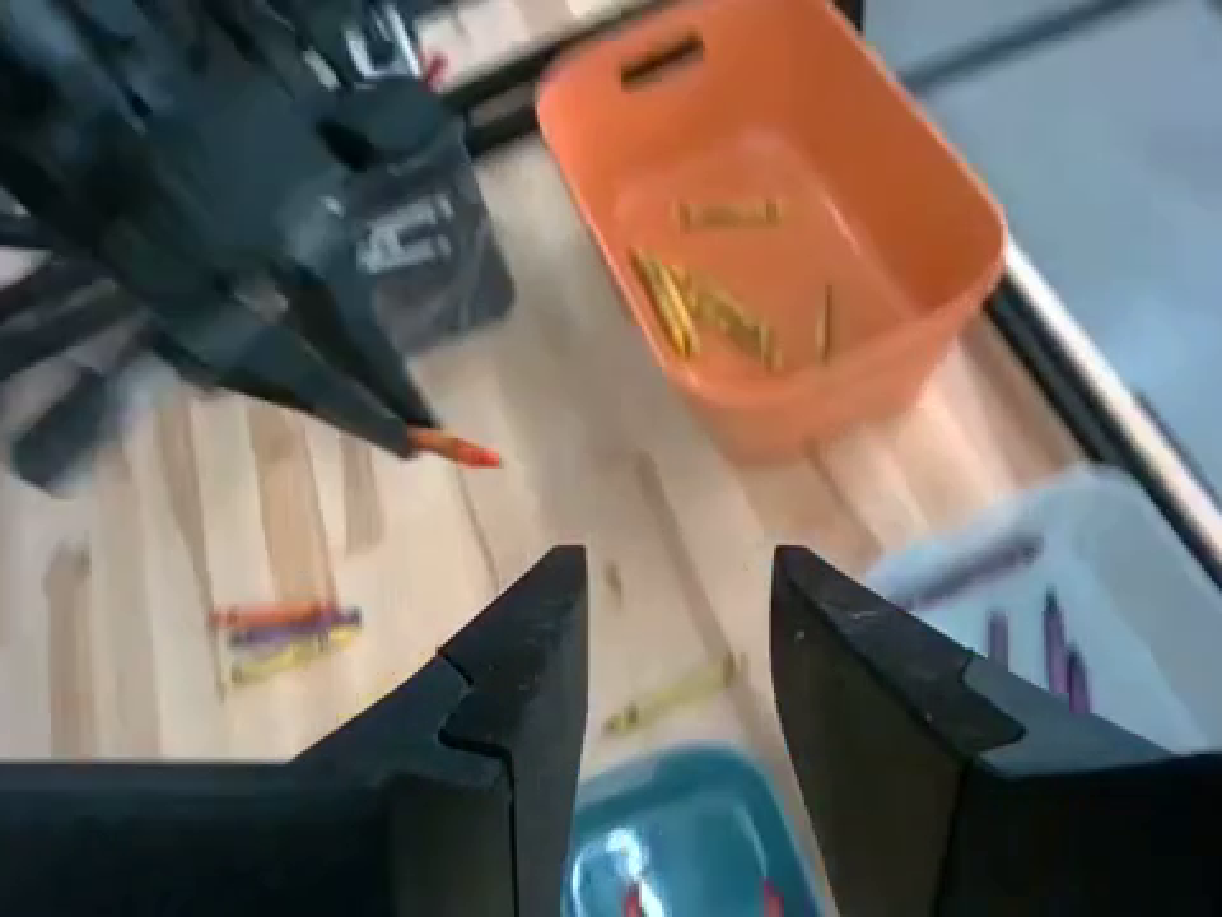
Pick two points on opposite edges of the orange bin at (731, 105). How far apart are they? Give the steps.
True size ≈ 22.1 cm
Edges: (622, 287), (933, 129)
Size in pixels = sqrt((933 - 622)^2 + (287 - 129)^2) = 349 px
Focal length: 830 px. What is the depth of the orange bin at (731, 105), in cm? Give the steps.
Depth = focal length * true size / size in pixels = 830 * 22.1 / 349 = 52.6 cm
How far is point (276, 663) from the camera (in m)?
0.520
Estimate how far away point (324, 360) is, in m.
0.286
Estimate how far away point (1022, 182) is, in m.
1.511
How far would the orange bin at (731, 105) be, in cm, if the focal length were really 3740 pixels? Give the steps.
Depth = focal length * true size / size in pixels = 3740 * 22.1 / 349 = 236.8 cm
